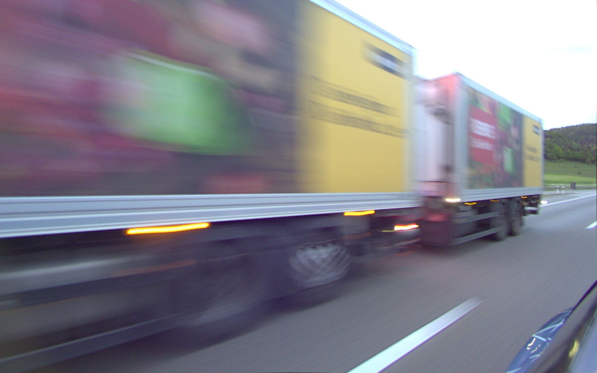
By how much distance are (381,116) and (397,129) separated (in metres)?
0.44

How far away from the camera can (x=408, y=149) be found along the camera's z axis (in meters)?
4.94

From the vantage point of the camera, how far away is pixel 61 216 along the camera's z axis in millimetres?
2044

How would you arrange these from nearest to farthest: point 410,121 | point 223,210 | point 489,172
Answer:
point 223,210
point 410,121
point 489,172

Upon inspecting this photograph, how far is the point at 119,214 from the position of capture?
7.36ft

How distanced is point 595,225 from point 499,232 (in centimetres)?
634

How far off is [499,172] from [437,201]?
2.69 metres

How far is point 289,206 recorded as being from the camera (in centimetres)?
320

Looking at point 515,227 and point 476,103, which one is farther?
point 515,227

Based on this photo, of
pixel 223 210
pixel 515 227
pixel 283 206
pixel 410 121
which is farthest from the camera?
pixel 515 227

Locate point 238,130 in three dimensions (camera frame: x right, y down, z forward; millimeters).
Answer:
(-540, -491, 2980)

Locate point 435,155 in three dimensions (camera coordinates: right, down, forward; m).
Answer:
(3.10, -0.58, 6.78)

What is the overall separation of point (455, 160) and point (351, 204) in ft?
11.7

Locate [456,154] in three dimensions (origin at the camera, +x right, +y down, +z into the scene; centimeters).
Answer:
(335, -56, 638)

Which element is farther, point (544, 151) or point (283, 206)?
point (544, 151)

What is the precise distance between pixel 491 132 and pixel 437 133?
175 cm

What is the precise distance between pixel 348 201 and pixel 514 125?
7.33 meters

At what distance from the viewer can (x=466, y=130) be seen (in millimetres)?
6442

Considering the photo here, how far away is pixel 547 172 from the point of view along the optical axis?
36.8 feet

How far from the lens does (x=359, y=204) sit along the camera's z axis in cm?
410

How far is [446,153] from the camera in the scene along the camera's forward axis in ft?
21.5

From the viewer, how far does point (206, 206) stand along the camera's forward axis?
263cm

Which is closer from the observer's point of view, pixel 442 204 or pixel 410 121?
pixel 410 121
